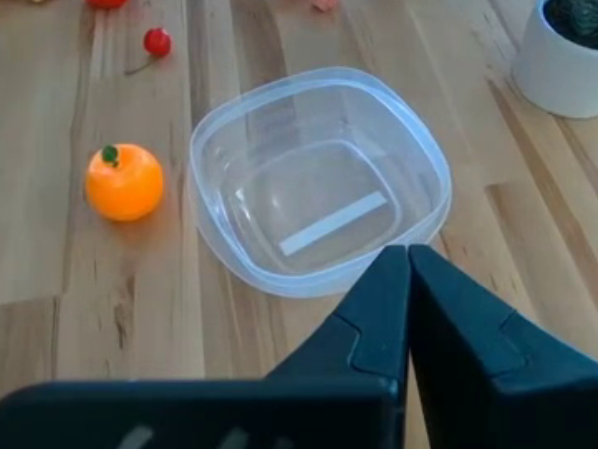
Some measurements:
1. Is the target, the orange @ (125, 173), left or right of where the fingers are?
left
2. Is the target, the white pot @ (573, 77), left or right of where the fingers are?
right
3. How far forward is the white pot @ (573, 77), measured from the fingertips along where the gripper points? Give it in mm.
357
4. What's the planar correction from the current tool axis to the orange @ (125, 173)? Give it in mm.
172 left / 73 down
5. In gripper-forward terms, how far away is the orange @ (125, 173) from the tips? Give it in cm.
25.3
